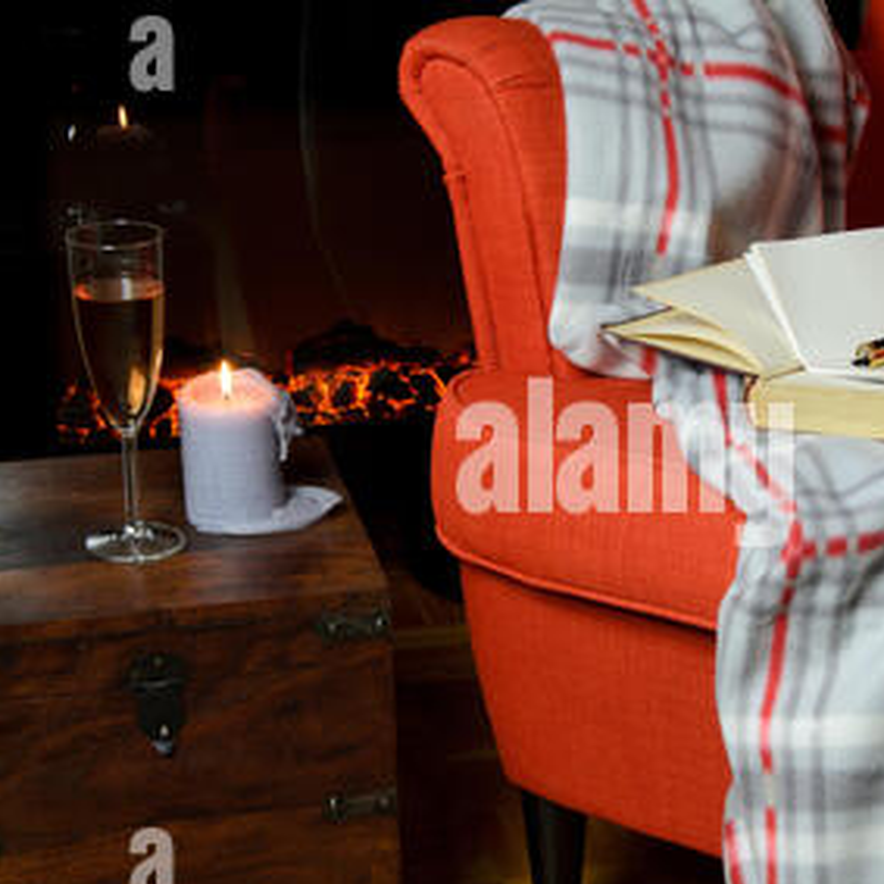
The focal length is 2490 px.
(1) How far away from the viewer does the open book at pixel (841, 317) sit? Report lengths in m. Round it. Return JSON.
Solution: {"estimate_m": 1.60}
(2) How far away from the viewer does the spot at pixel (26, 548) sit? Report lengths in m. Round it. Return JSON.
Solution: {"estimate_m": 1.55}
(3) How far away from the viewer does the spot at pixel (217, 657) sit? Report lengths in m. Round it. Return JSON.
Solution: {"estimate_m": 1.50}
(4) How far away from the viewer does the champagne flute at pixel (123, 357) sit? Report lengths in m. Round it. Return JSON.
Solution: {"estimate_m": 1.51}
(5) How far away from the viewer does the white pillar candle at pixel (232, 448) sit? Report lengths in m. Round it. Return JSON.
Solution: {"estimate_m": 1.57}
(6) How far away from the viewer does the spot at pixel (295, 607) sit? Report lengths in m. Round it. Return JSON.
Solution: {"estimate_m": 1.51}
